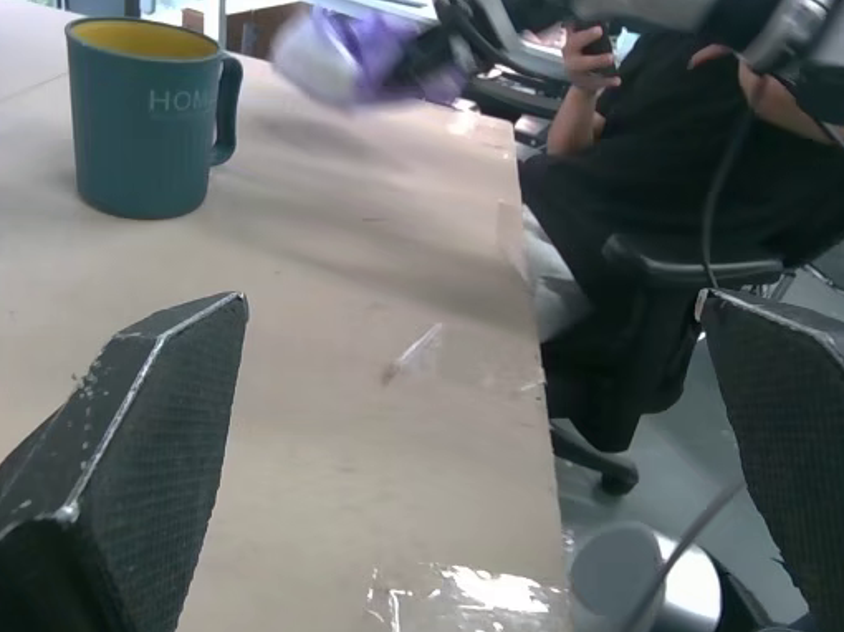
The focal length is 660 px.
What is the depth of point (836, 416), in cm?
7.1
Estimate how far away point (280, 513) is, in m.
0.223
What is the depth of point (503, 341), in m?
0.344
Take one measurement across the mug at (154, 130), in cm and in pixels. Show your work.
Physical size ≈ 11.4 cm
Endpoints: (150, 22), (158, 219)
Size in pixels = √((158 - 150)² + (219 - 22)²) = 197 px
